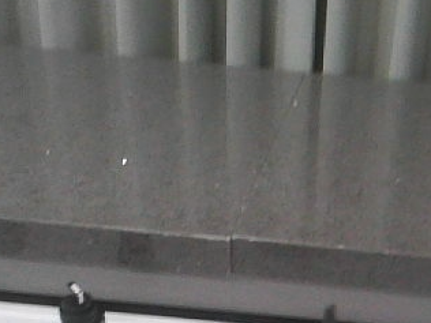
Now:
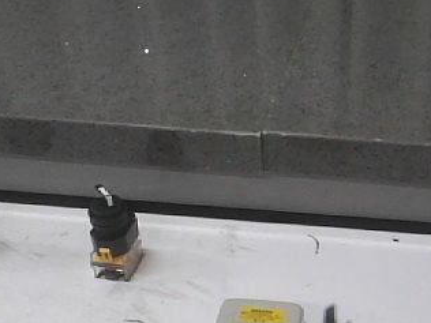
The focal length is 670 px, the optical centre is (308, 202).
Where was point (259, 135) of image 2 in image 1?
[229, 240]
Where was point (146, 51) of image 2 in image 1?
[124, 161]
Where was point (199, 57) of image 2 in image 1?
[175, 168]
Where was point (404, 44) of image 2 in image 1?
[366, 163]
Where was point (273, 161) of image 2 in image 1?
[242, 264]
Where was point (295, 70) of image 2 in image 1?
[265, 182]
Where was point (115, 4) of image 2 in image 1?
[96, 119]
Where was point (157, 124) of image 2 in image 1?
[132, 226]
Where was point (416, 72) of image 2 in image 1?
[377, 188]
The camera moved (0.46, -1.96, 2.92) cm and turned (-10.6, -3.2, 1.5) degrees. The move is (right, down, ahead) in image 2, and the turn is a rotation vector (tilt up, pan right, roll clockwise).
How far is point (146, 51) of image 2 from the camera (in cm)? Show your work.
Match in image 1: (124, 161)
Lens distortion: small
With the camera's turn undone = (124, 161) rotated by (10.6, 3.2, -1.5) degrees = (157, 40)
Shift in x = 157 - 146 = 11 px
Pixels from centre = 157 - 308 = -151 px
Depth = (focal length × move right - pixels from centre × move ahead) / shift = (670 × 0.46 - (-151) × 2.92) / 11 = (308.2 - (-440.92)) / 11 = 749.12 / 11 = 68.1 cm
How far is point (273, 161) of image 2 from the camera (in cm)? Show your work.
Match in image 1: (242, 264)
Lens distortion: small
With the camera's turn undone = (242, 264) rotated by (10.6, 3.2, -1.5) degrees = (280, 141)
Shift in y = 141 - 161 = -20 px
Pixels from centre = 141 - 202 = -61 px
Depth = (focal length × move down - pixels from centre × move ahead) / shift = (670 × (-1.96) - (-61) × 2.92) / (-20) = (-1313.2 - (-178.12)) / (-20) = -1135.08 / (-20) = 56.8 cm
